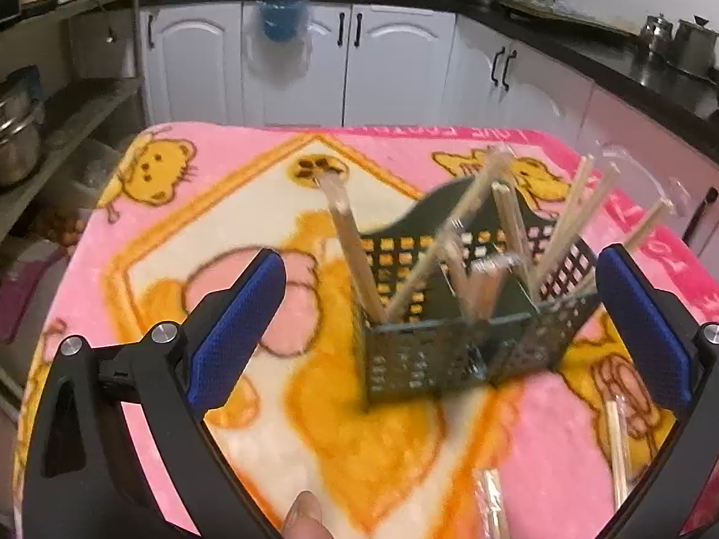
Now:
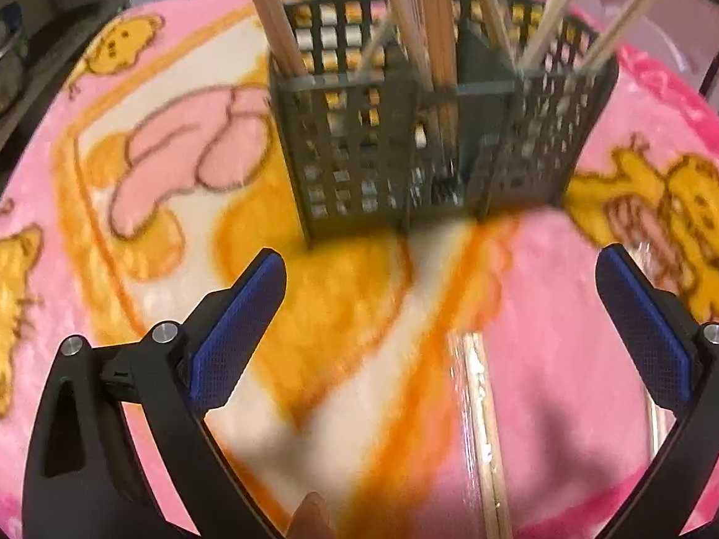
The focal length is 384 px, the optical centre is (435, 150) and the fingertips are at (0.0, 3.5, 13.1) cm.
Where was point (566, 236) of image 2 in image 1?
[560, 394]
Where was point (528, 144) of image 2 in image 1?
[535, 339]
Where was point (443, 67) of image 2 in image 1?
[482, 312]
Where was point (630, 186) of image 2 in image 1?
[613, 346]
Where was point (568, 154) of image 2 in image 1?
[566, 338]
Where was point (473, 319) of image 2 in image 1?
[490, 459]
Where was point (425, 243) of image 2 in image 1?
[455, 406]
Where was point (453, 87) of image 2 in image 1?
[488, 321]
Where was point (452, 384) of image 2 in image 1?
[476, 503]
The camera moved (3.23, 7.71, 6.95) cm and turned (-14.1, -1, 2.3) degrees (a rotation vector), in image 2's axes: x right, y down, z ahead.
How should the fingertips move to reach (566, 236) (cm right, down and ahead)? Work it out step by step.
Same point in image 1: (560, 394)
Lens distortion: too large to triangulate
Estimated depth ~ 23.8 cm
Right of the camera ~ 8.7 cm
Down from the camera ~ 5.7 cm
Offset = (right, down, depth) - fingertips = (8.7, 5.7, 23.8) - (0.0, 3.5, 13.1) = (8.7, 2.2, 10.7) cm
Between the fingers? no
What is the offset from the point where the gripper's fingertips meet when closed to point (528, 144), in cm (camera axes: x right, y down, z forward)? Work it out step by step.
Same point in image 1: (535, 339)
Lens distortion: too large to triangulate
Estimated depth ~ 21.3 cm
Right of the camera = (x - centre x) * depth / focal length = (528 - 435) * 21.3 / 384 = 5.2 cm
Down from the camera = (y - centre y) * depth / focal length = (144 - 150) * 21.3 / 384 = -0.3 cm
Offset = (right, down, depth) - fingertips = (5.2, -0.3, 21.3) - (0.0, 3.5, 13.1) = (5.2, -3.8, 8.2) cm
Between the fingers? no
